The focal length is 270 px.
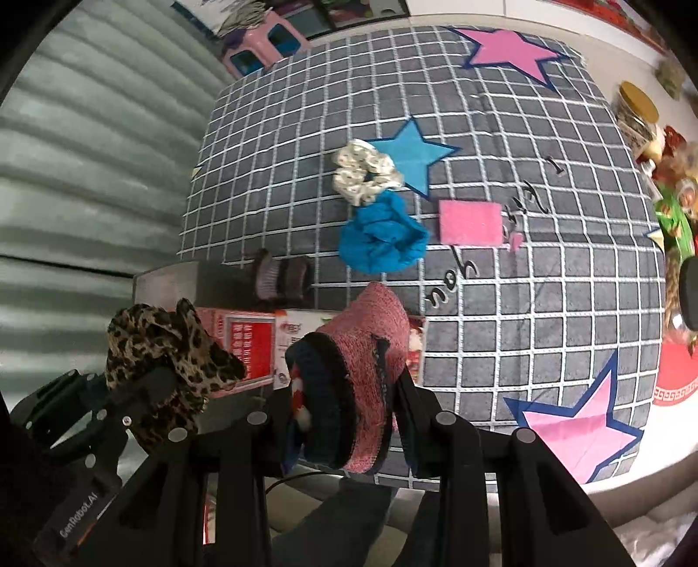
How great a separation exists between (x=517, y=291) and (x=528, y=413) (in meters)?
0.14

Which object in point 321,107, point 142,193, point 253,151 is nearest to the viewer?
point 321,107

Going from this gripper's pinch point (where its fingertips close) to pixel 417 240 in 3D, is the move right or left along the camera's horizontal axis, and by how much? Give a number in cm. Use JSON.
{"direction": "right", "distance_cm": 6.7}

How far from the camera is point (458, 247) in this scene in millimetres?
281

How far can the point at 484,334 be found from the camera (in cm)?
26.6

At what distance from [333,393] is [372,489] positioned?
55.3 centimetres

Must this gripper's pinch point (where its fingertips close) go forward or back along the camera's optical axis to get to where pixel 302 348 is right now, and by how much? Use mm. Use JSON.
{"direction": "back", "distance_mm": 36}

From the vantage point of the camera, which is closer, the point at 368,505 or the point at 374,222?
the point at 374,222

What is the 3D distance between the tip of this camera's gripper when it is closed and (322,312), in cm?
14.4

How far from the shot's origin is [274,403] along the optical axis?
8.7 cm

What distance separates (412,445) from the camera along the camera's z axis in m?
0.07

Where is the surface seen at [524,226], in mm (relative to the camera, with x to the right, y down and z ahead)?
(197, -81, 254)

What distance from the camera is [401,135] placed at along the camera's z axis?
12.43 inches

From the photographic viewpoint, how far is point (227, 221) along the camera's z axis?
1.332 ft

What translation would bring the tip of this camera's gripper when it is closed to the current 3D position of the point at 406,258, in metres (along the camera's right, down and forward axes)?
(0.056, -0.077, 0.146)

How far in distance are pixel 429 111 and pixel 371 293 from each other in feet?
1.10

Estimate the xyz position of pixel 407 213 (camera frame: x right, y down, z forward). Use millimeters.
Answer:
(67, -101, 306)

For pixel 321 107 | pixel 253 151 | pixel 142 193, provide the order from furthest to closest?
pixel 142 193, pixel 253 151, pixel 321 107

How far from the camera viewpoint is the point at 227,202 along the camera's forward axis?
411 millimetres

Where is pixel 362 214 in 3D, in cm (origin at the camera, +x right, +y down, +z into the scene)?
(1.2, -9.0, 28.2)

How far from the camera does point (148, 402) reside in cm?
10.1

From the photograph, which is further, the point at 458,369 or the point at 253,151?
the point at 253,151

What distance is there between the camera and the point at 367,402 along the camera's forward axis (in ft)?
0.26

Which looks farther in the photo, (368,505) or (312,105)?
(368,505)

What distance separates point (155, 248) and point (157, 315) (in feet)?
3.34

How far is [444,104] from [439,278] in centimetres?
25.8

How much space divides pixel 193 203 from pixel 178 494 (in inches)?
21.36
